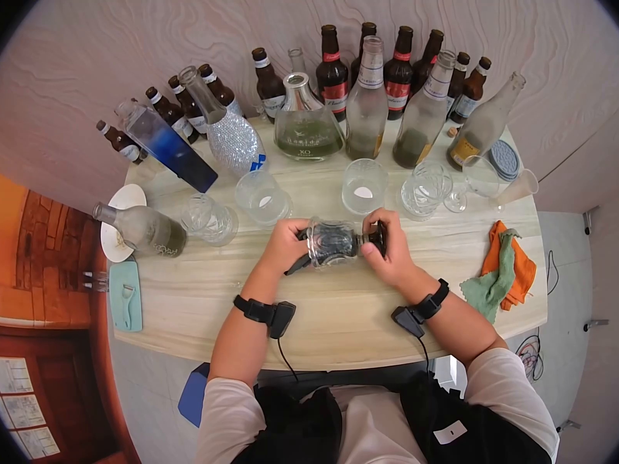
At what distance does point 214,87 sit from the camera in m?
0.42

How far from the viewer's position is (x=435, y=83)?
25.8 cm

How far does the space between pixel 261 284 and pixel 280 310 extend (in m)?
0.06

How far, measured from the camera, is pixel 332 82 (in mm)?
415

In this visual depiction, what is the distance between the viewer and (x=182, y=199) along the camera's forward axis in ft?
1.76

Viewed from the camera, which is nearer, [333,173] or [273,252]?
[273,252]

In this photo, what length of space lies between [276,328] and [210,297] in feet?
0.52

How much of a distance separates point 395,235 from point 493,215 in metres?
0.32

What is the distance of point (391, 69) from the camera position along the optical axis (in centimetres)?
37.8

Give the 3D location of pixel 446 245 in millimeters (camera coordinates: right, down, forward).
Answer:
(280, 27, 432)

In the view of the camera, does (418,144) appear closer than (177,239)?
Yes

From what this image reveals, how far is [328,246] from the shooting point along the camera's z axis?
0.37 meters

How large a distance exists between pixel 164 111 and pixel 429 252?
678 millimetres

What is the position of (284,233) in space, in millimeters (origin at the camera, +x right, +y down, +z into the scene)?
(-41, 2, 395)

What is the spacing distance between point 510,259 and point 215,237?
0.62 meters

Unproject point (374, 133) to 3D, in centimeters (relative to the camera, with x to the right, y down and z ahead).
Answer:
(11.8, -18.3, 40.3)

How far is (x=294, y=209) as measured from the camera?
49.3cm

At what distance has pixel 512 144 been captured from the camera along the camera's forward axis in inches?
18.62

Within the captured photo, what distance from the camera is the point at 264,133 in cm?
55.2

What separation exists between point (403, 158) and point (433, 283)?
263mm
